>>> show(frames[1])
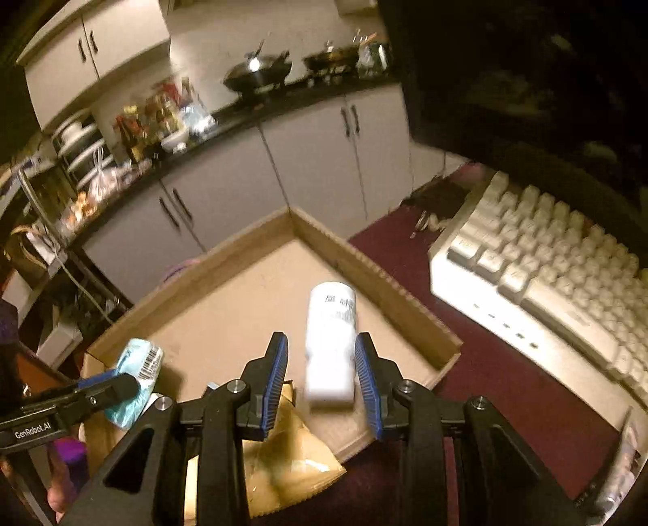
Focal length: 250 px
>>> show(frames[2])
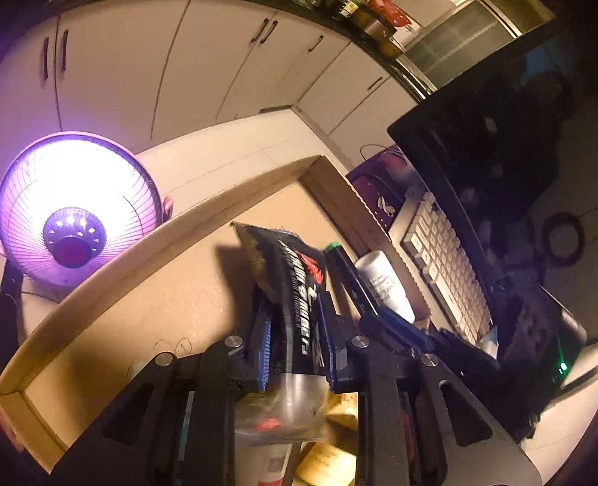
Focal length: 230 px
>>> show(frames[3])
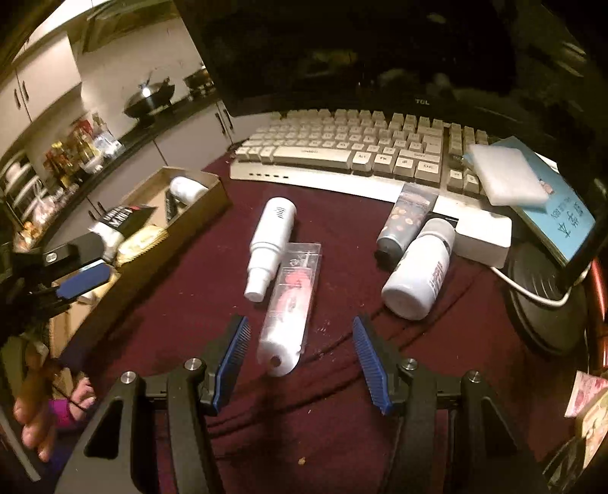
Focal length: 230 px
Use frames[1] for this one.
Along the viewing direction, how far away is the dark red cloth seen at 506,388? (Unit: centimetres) 12.3 cm
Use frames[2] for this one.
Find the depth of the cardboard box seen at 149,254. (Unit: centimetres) 9.9 cm
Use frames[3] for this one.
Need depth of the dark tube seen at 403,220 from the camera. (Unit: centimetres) 17.8 cm
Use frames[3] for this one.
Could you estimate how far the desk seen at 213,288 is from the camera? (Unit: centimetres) 20.0 cm
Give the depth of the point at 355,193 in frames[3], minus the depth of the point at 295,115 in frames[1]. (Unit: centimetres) -54.3 cm
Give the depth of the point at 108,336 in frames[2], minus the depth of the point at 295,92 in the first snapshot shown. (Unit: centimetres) -76.6 cm
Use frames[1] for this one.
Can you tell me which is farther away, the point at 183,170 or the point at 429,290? the point at 183,170
